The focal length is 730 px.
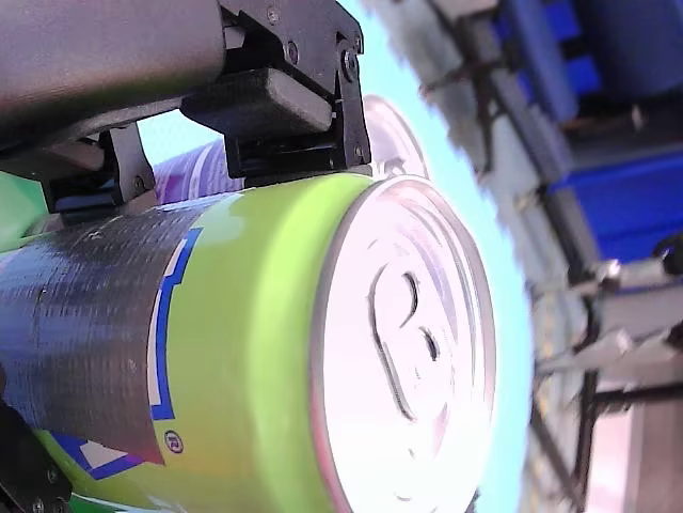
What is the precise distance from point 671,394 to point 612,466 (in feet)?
1.812

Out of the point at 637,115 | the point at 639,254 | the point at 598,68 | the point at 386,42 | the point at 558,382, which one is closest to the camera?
the point at 386,42

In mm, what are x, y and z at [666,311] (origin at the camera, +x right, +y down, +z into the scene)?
(1559, 76, 2596)

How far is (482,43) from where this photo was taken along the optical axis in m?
2.219

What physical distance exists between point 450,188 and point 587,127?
238.2 cm

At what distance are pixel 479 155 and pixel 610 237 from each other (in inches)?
47.89

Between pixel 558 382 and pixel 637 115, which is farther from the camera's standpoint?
pixel 558 382

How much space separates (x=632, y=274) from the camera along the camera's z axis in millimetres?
2045

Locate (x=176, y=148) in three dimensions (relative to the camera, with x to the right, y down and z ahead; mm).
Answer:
(-56, -70, 340)

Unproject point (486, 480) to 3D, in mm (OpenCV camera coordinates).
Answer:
(174, 167, 604)

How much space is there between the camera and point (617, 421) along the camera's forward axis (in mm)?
2716

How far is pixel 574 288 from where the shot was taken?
2163mm

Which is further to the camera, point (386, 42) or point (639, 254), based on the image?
point (639, 254)

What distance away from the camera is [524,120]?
2.503 meters

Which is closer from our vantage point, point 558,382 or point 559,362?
point 559,362

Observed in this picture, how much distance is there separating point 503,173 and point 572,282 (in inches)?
18.11

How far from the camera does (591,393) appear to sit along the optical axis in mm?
2360

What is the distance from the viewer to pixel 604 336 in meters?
2.042

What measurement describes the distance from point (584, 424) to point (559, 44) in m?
1.318

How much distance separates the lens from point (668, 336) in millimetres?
1881

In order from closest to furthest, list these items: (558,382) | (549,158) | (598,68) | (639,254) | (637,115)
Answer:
(637,115) < (598,68) < (558,382) < (549,158) < (639,254)

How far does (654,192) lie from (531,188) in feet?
1.924

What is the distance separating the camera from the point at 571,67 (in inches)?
89.92
